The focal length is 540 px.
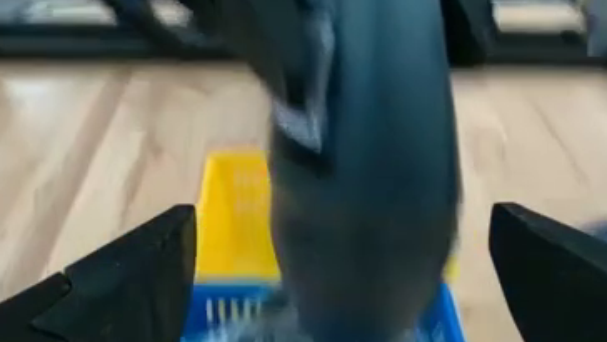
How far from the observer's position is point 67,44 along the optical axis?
58.3 centimetres

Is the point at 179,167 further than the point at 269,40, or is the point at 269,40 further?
the point at 179,167

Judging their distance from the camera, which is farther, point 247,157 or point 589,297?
point 247,157

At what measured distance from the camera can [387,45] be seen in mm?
97

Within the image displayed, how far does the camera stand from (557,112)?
541 millimetres

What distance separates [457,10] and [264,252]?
309 millimetres

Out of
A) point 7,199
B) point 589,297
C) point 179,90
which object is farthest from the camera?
point 179,90

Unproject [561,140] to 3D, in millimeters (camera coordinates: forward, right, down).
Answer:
(505, 239, -28)

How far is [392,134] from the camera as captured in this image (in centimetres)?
9.9

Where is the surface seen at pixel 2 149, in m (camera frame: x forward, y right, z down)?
(0.468, -0.267, -0.019)

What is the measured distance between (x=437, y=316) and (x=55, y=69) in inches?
18.93

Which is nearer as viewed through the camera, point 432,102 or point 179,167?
point 432,102

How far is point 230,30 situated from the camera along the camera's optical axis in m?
0.114

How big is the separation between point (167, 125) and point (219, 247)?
0.589 feet

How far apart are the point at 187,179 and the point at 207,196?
0.098m

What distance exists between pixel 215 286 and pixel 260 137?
219mm

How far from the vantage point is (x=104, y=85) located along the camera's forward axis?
552mm

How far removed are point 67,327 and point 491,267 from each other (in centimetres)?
36.7

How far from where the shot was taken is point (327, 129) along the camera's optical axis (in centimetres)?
10.2

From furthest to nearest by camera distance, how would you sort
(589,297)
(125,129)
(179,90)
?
(179,90)
(125,129)
(589,297)

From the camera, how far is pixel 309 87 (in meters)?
0.100

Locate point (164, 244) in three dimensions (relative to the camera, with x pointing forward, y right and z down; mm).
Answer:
(86, -22, 12)

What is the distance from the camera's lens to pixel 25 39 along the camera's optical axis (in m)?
0.587
